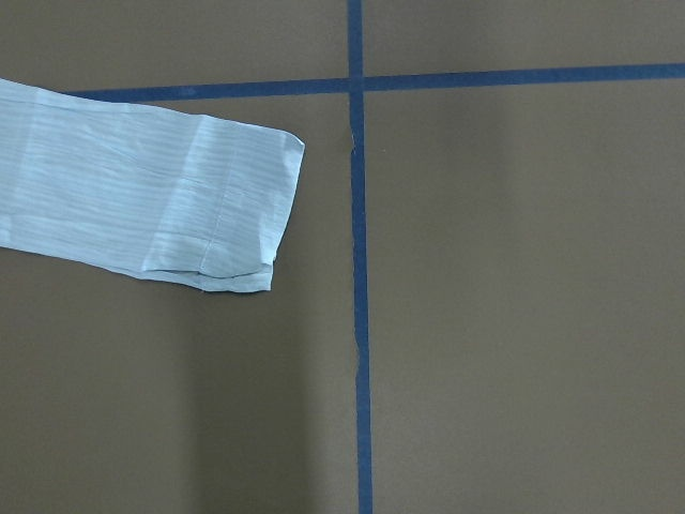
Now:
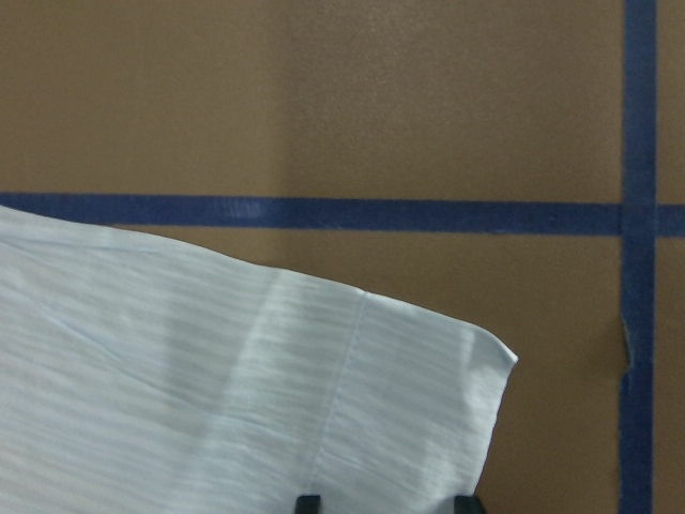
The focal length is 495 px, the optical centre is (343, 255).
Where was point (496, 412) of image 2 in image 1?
[298, 169]
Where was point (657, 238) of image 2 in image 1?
[364, 91]
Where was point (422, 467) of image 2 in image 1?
[268, 193]
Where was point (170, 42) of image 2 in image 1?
[148, 17]
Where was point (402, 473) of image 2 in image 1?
[261, 199]
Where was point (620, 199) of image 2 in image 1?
[348, 75]
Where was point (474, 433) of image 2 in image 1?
[289, 177]
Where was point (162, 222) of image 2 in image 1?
[150, 99]
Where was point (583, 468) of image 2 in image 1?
[336, 190]
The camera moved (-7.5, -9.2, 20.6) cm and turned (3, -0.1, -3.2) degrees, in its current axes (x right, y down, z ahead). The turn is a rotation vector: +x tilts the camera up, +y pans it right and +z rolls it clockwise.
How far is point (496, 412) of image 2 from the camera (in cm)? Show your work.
In image 1: (298, 169)
Lens distortion: small
With the camera's turn undone = (298, 169) rotated by (-3, 0.1, 3.2) degrees = (303, 193)
Parallax in y = 193 - 412 = -219 px
Pixels from centre = 193 - 255 = -62 px
Depth = (focal length * move down - pixels from centre * move ahead) / parallax = (495 * (-9.2) - (-62) * 20.6) / (-219) = (-4554 - (-1277.2)) / (-219) = -3276.8 / (-219) = 15.0 cm
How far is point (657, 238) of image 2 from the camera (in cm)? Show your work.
In image 1: (364, 91)
Lens distortion: small
With the camera's turn undone = (364, 91) rotated by (-3, 0.1, 3.2) degrees = (373, 121)
Parallax in x = 373 - 657 = -284 px
Pixels from centre = 373 - 343 = 30 px
Depth = (focal length * move right - pixels from centre * move ahead) / parallax = (495 * (-7.5) - 30 * 20.6) / (-284) = (-3712.5 - 618) / (-284) = -4330.5 / (-284) = 15.2 cm
